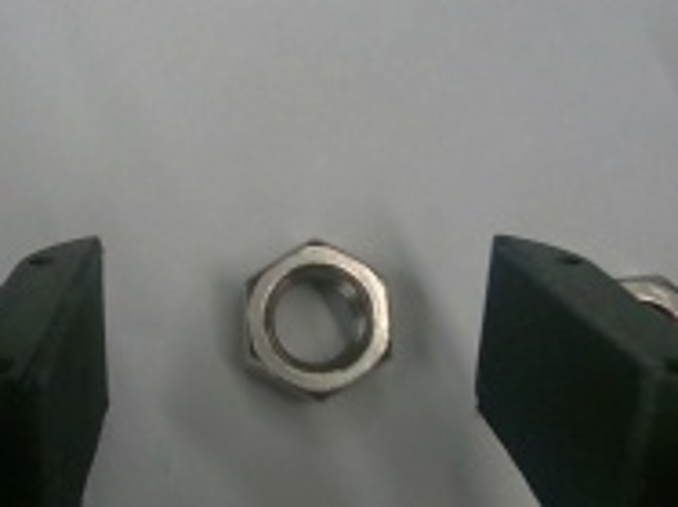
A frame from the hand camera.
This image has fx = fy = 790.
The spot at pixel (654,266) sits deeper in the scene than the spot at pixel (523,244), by 3.5 centimeters.
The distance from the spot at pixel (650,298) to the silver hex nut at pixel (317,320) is 4.7 centimeters.
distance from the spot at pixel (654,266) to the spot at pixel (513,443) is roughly 5.2 centimeters
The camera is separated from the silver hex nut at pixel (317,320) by 12.4 centimeters.
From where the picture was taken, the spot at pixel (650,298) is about 11.5 centimeters away.
